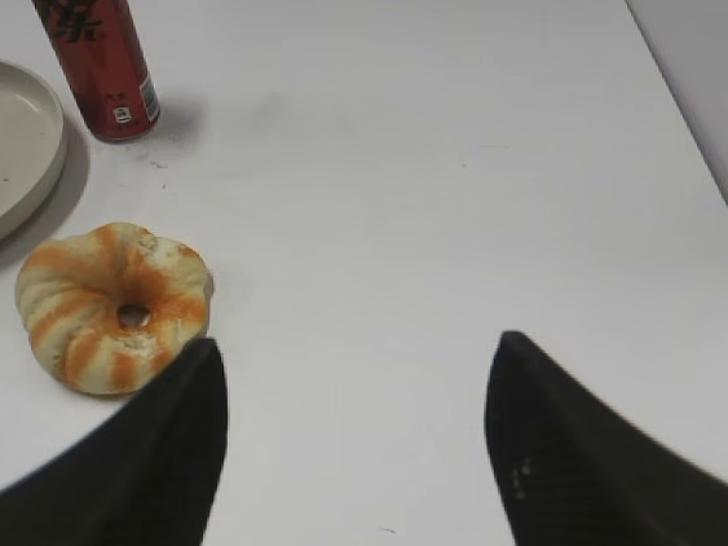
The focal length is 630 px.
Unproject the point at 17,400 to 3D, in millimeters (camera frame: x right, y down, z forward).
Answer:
(-196, 72, 366)

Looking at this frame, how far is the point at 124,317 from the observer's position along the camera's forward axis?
1.272 feet

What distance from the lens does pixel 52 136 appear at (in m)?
0.467

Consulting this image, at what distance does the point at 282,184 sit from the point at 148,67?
0.509 ft

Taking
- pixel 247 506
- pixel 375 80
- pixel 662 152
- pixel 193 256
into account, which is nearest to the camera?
pixel 247 506

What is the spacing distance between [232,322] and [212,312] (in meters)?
0.015

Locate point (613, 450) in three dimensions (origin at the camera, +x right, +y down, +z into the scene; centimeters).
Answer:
(3.2, 2.3, 8.3)

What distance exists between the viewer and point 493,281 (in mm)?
392

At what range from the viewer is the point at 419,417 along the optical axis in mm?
346

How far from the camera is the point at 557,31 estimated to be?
54.1 cm

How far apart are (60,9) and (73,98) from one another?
0.123 m

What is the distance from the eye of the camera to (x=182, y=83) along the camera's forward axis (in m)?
0.526

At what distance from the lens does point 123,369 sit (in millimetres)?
345

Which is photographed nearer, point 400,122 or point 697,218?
point 697,218

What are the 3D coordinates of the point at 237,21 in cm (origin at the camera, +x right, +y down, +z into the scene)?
(-11.5, -22.8, 57.1)

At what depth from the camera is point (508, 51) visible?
1.731 ft

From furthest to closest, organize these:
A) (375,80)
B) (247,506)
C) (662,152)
(375,80) > (662,152) > (247,506)

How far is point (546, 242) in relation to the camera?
40.7 cm

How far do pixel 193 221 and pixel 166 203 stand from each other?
0.028 meters

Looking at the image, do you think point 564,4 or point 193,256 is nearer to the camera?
point 193,256

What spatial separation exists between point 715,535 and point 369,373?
302mm

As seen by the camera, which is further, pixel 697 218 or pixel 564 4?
pixel 564 4

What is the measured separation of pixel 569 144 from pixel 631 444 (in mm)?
406
